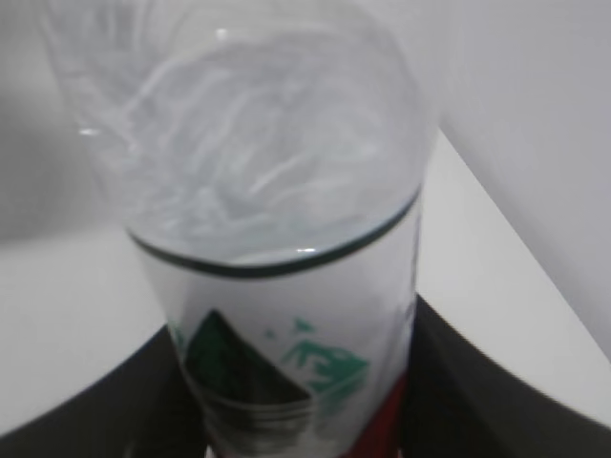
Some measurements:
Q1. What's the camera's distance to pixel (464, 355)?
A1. It's roughly 8.3 cm from the lens.

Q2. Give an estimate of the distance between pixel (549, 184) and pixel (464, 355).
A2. Around 28.4 cm, point to point.

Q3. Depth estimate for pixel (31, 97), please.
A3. 20.8 cm.

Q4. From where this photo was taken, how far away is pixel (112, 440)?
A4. 6.1 cm, roughly.

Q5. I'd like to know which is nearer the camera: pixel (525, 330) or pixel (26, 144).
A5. Pixel (26, 144) is closer.

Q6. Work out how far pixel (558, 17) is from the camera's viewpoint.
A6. The depth is 30.1 cm.

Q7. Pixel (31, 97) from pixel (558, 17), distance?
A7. That's roughly 30.6 cm.

